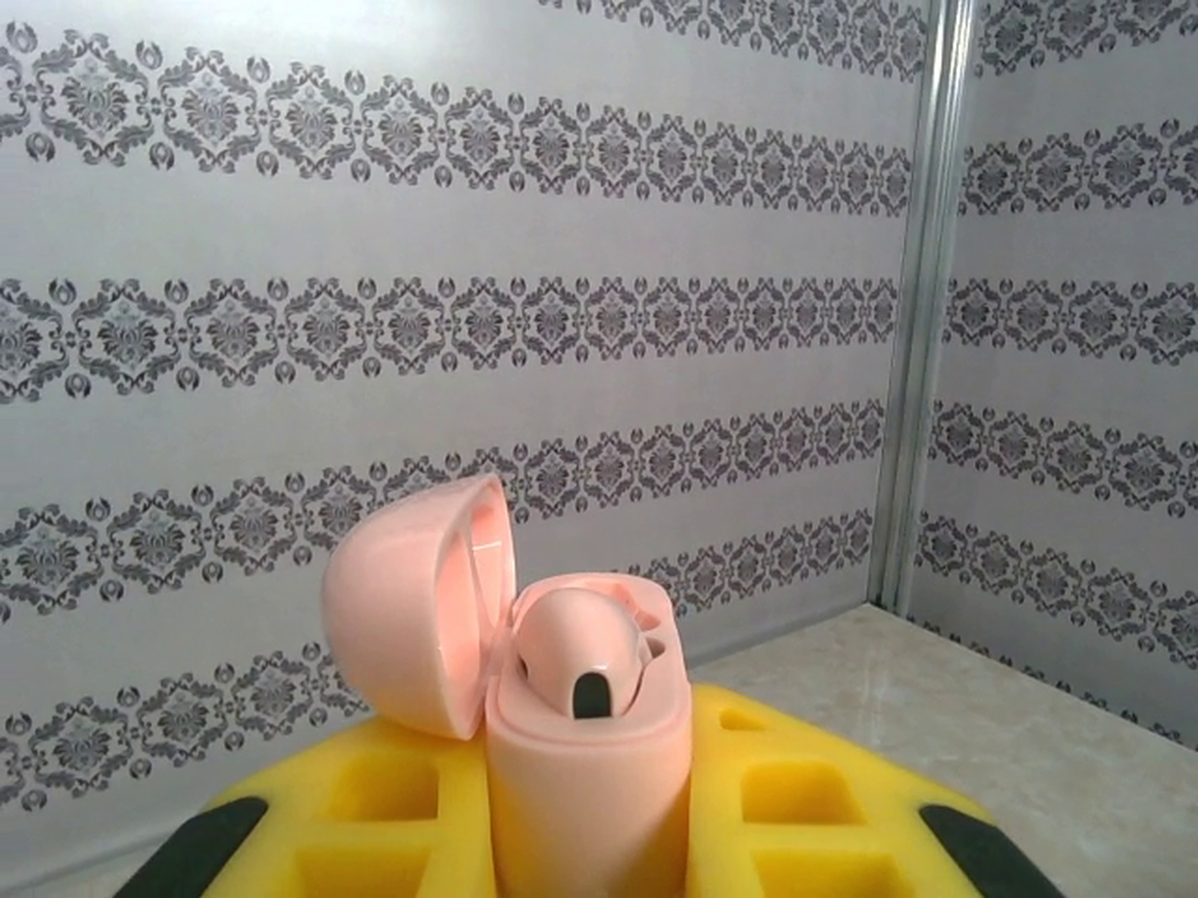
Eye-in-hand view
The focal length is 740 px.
Input: Disregarding distance from the camera, which is smaller: the pink earbud or the lid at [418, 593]?
Output: pink earbud
Input: Say right or left: which way should the lid move to be centred horizontally in this photo?
Output: right
